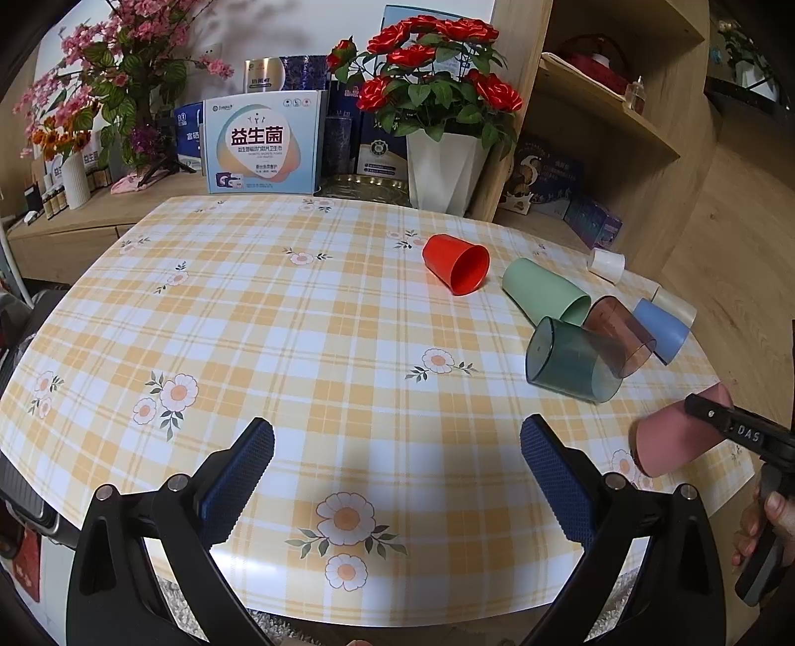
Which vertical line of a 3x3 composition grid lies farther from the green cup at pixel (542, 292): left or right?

Left.

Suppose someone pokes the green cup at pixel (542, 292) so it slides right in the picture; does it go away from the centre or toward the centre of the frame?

Away from the centre.

